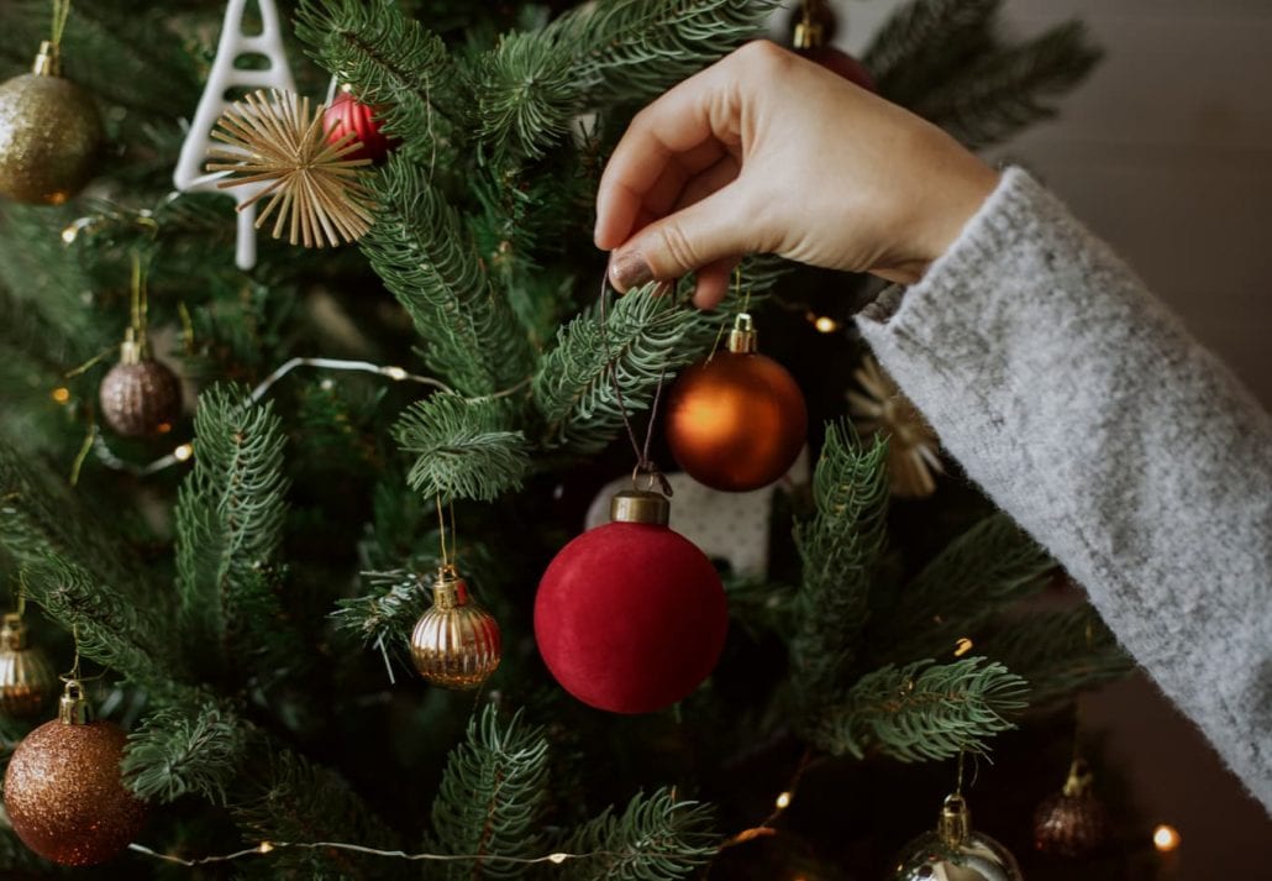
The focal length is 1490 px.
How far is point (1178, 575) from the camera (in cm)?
62.6
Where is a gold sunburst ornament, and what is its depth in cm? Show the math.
Location: (294, 168)
Edges: (230, 108), (362, 235)
Apparent size = sqrt((362 - 230)^2 + (235 - 108)^2) = 183 px
Physical size: about 8.0 cm
Distance from the camera = focal length * physical size / apparent size = 1490 * 8.0 / 183 = 65.1 cm
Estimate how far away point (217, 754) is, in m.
0.631
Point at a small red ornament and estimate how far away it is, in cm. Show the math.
Location: (631, 611)
Edges: (619, 712), (644, 493)
Apparent size = sqrt((644 - 619)^2 + (712 - 493)^2) = 220 px
Physical size: about 9.2 cm
Distance from the camera = focal length * physical size / apparent size = 1490 * 9.2 / 220 = 62.3 cm
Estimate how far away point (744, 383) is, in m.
0.686
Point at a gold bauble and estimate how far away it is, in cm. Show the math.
Location: (456, 636)
Edges: (447, 570), (462, 687)
Apparent size = sqrt((462 - 447)^2 + (687 - 570)^2) = 118 px
Physical size: about 5.2 cm
Distance from the camera = focal length * physical size / apparent size = 1490 * 5.2 / 118 = 65.7 cm
